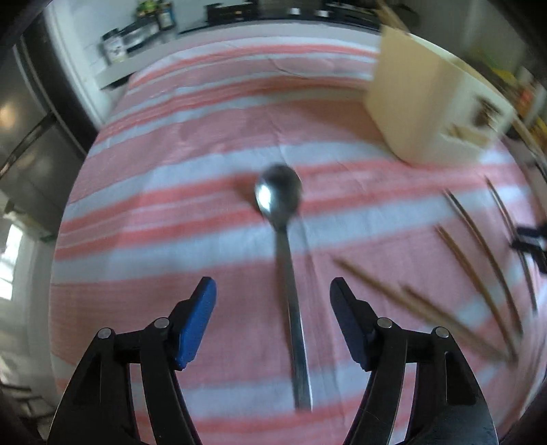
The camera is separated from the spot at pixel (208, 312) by 98 millimetres.
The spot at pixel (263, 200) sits 156 millimetres from the camera.
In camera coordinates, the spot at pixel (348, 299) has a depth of 88 millimetres.
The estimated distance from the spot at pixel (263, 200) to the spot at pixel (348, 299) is 95 millimetres.
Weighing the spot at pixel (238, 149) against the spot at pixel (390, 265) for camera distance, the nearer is the spot at pixel (390, 265).
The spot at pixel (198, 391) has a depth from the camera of 106 millimetres.
